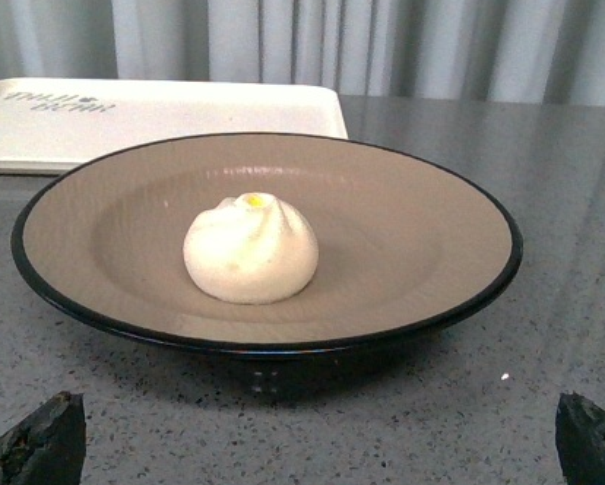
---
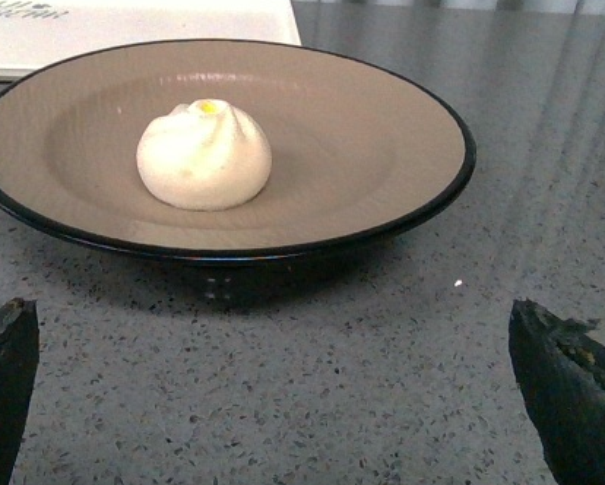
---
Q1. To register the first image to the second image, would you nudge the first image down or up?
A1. Up.

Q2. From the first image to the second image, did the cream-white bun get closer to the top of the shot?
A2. Yes.

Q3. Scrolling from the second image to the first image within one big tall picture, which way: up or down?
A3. Up.

